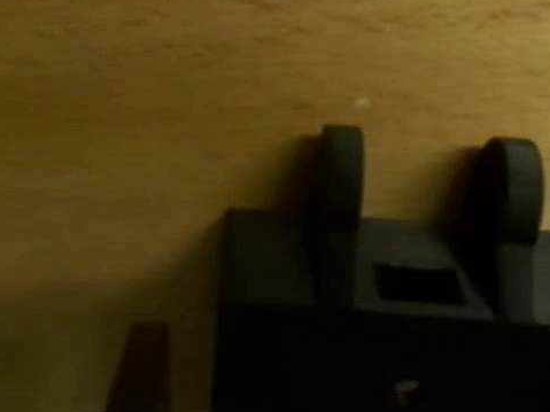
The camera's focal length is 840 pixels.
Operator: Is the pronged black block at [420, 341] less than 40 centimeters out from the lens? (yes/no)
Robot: yes
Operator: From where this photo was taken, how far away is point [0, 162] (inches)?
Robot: I'd estimate 6.9 inches.
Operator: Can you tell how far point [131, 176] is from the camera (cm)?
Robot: Close to 17.8 centimeters.
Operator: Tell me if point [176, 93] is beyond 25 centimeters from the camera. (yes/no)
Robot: no
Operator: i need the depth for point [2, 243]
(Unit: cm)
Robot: The depth is 18.6 centimeters.
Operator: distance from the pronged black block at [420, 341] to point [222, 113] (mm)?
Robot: 60 millimeters
